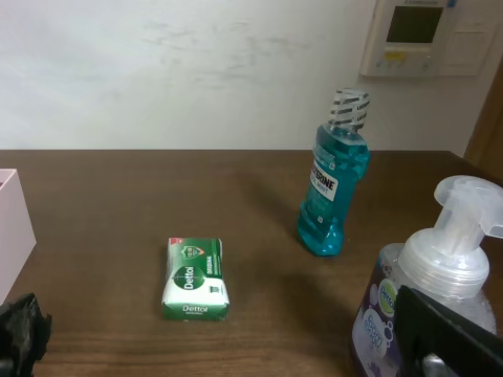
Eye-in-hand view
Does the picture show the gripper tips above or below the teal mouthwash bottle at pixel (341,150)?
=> In the picture, the gripper tips are below the teal mouthwash bottle at pixel (341,150).
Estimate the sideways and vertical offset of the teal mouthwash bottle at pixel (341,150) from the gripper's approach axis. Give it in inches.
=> The gripper should go 5.1 in right and 1.3 in down.
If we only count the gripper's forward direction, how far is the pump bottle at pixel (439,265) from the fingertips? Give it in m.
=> 0.086 m.
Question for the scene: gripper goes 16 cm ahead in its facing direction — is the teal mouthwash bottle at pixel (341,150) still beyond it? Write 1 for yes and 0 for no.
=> 1
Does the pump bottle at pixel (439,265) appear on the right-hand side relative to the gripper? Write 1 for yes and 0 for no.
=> 1
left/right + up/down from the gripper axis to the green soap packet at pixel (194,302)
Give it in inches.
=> Aligning the claw with the green soap packet at pixel (194,302) in the gripper's frame takes 0.4 in left and 5.3 in down.
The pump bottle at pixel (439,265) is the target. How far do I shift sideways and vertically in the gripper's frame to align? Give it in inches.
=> The in-plane displacement from the gripper axis to the pump bottle at pixel (439,265) amounts to 5.3 in right and 1.9 in down.
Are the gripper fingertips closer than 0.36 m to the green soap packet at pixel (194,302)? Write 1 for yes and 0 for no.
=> 1
